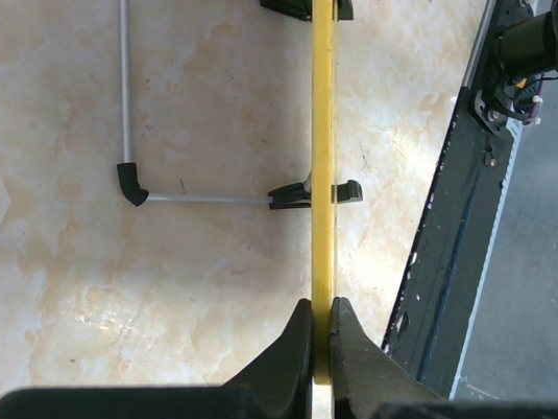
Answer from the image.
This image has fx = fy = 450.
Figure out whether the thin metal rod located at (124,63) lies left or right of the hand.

Left

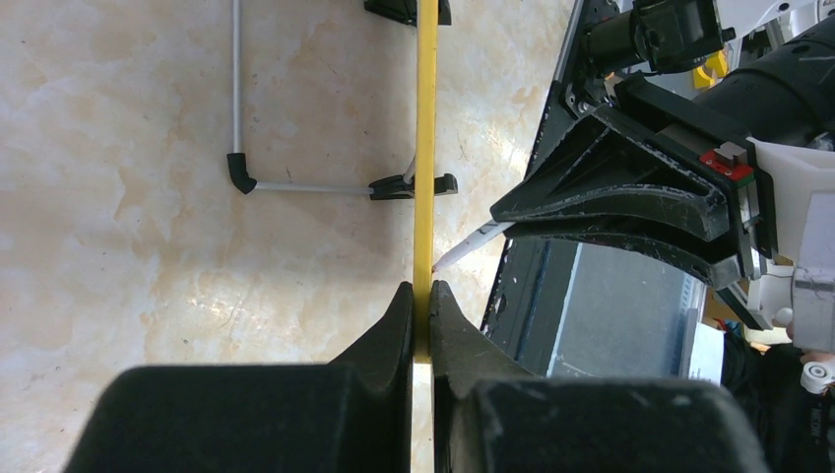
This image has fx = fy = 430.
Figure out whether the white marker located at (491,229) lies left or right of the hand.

Right

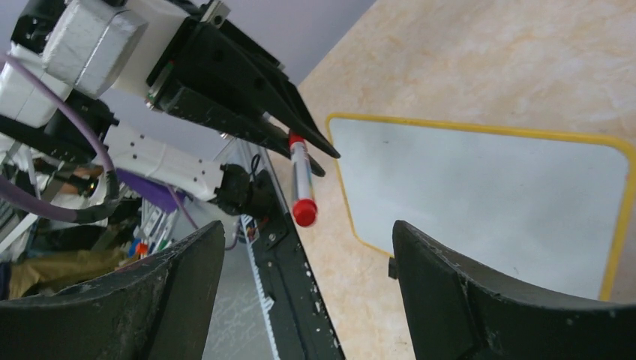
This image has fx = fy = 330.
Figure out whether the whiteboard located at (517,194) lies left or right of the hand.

Right

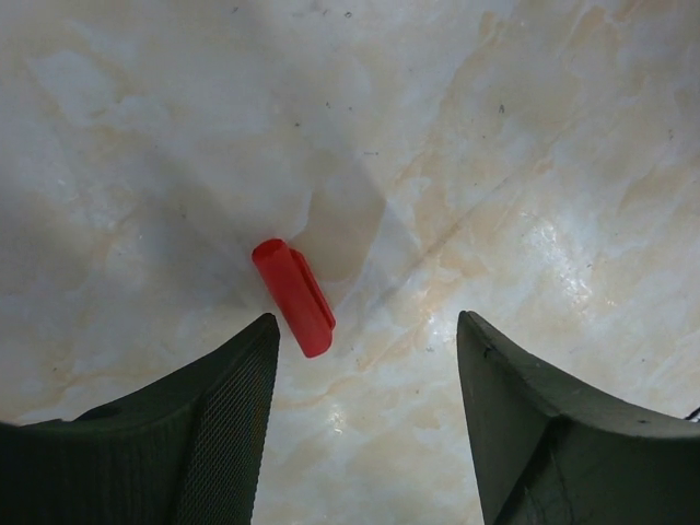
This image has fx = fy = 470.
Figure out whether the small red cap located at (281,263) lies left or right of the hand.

Left

